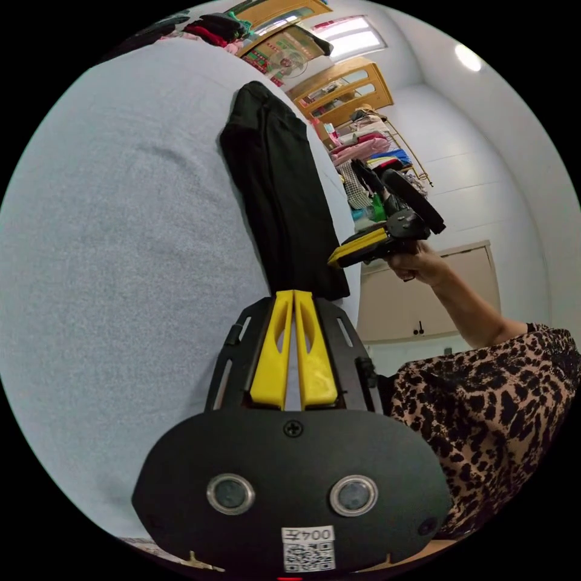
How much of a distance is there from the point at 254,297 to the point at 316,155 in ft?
1.919

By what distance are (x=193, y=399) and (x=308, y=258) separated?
0.790 ft

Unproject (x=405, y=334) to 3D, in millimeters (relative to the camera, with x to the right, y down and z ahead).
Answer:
(1340, 449, 1726)

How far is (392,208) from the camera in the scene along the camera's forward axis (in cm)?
146.4

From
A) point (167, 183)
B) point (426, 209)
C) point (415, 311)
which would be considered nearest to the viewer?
point (167, 183)

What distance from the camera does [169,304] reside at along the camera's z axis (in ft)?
0.417

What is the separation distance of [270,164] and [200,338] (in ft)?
0.895

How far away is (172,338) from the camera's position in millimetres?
124

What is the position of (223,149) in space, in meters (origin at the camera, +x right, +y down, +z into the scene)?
(-0.099, -0.214, 0.183)

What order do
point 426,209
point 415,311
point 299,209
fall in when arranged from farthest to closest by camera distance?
point 415,311 → point 299,209 → point 426,209

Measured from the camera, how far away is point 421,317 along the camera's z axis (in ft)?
5.417

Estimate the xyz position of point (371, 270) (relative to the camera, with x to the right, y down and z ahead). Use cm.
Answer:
(105.8, -34.0, 210.6)

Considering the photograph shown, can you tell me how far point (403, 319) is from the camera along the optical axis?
1.769 m

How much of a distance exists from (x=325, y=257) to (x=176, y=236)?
0.252m

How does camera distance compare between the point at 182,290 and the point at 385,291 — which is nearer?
the point at 182,290

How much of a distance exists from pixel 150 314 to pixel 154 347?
0.091 feet

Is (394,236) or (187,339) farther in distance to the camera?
(394,236)

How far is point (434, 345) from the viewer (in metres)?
1.543

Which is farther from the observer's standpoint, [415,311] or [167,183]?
[415,311]

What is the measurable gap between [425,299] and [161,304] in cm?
226.5

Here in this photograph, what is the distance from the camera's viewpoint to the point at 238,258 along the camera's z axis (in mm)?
196

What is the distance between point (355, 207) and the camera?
1501mm

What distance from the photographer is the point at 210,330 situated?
155mm
